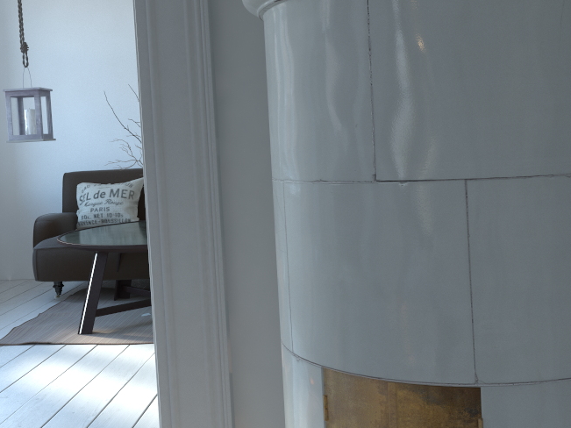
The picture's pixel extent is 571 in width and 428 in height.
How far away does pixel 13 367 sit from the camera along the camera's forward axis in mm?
3688

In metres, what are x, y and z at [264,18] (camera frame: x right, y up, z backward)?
(-0.04, 0.37, -1.45)

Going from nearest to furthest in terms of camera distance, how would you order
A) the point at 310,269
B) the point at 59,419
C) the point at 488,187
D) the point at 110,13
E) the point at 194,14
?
1. the point at 488,187
2. the point at 310,269
3. the point at 194,14
4. the point at 59,419
5. the point at 110,13

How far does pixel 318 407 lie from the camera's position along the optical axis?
53.6 inches

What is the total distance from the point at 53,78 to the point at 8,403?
3.35 meters

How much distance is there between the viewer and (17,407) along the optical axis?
3.12 meters

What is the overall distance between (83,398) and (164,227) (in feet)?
5.37

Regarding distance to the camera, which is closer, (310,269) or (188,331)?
(310,269)

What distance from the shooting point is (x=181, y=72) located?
70.0 inches

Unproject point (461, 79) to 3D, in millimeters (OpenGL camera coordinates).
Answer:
(263, 201, -1159)

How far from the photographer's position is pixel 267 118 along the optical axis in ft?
5.99

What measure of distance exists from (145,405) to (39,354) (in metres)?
1.06

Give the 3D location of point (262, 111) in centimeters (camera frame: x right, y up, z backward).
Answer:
(-5, 24, -182)

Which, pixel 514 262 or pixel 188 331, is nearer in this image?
pixel 514 262

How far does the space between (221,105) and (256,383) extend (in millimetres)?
674

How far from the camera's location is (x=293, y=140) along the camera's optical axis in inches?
53.0

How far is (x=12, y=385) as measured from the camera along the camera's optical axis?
11.2 feet

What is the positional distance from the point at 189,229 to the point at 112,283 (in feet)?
13.4

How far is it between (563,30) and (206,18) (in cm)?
86

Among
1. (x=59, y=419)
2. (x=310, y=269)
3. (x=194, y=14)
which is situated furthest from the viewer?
(x=59, y=419)

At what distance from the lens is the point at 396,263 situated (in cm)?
122

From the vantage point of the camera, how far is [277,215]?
146cm
